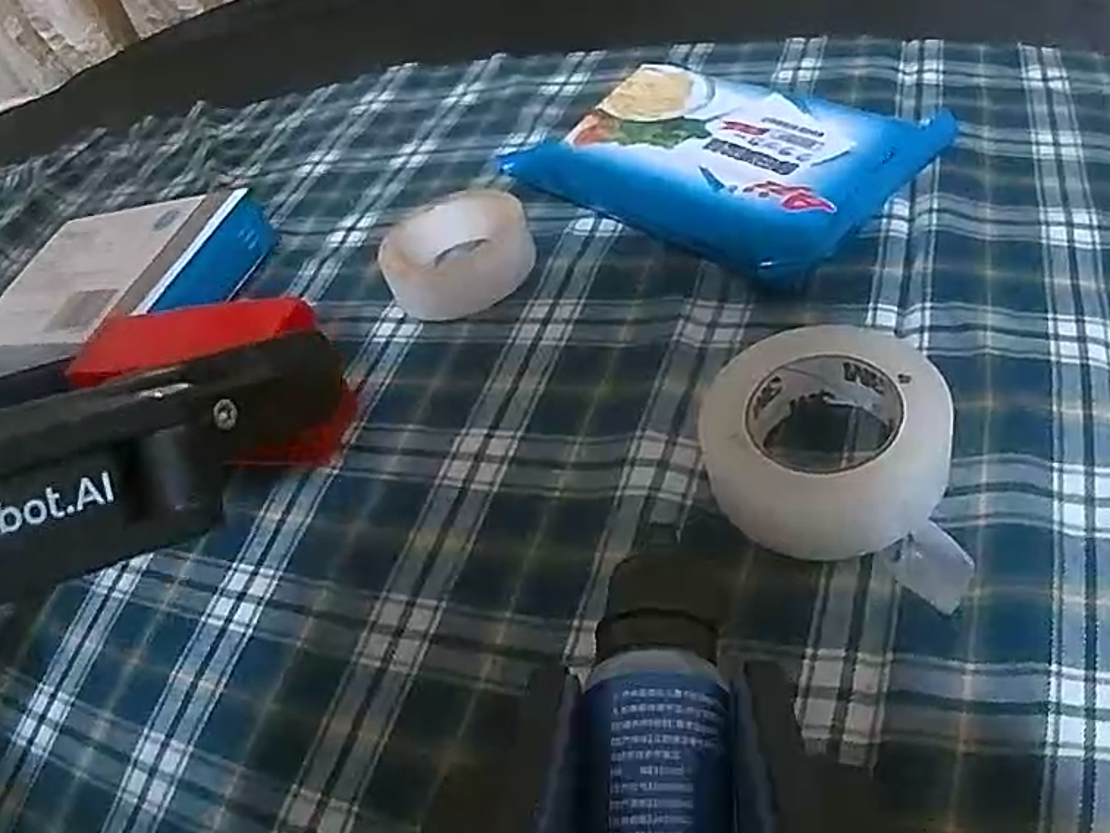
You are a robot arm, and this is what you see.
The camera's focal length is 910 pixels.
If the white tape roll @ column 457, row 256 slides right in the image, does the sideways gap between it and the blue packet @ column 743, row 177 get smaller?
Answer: yes
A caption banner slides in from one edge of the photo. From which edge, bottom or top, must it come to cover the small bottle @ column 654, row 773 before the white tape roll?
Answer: bottom
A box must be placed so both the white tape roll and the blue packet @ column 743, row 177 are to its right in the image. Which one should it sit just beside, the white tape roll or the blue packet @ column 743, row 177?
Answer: the white tape roll
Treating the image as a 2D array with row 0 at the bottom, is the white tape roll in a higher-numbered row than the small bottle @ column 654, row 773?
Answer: yes
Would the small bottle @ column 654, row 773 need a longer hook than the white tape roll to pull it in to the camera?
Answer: no
